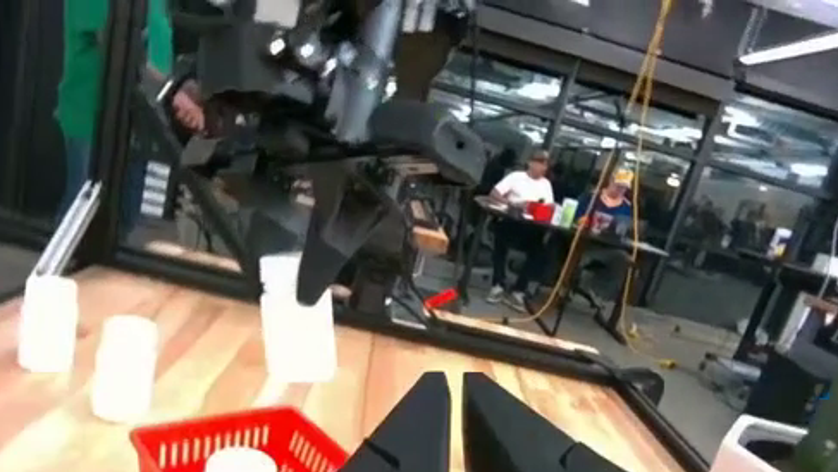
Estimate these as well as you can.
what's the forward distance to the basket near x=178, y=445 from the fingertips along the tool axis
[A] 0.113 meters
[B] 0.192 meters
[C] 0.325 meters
B
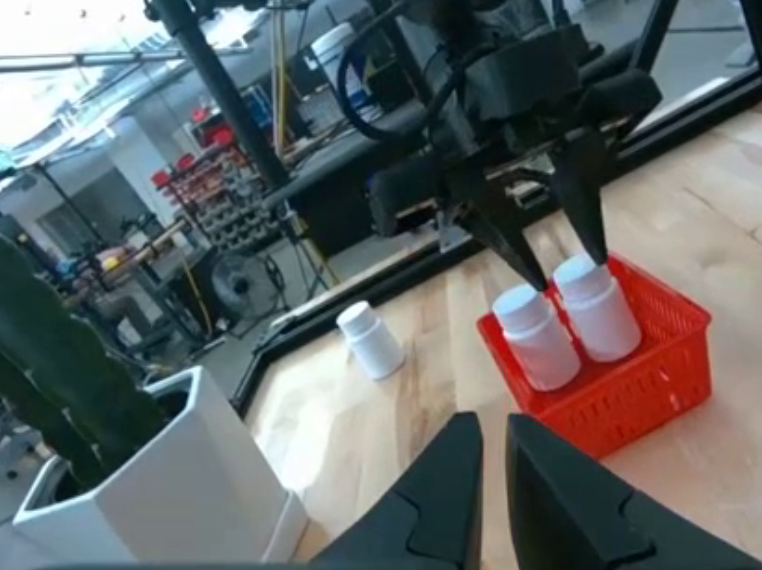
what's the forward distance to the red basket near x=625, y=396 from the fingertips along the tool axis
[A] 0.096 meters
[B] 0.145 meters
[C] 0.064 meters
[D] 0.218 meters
D
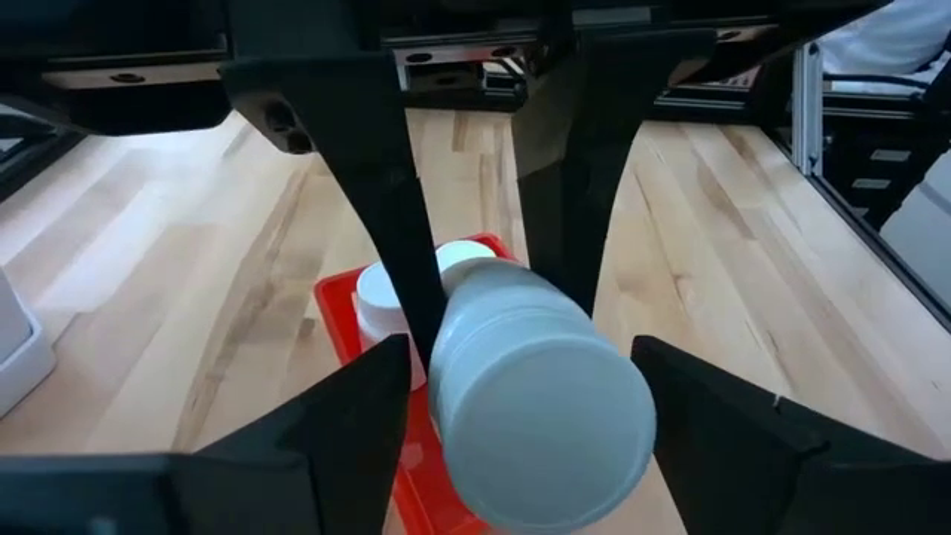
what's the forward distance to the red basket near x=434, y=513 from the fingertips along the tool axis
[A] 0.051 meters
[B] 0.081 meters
B
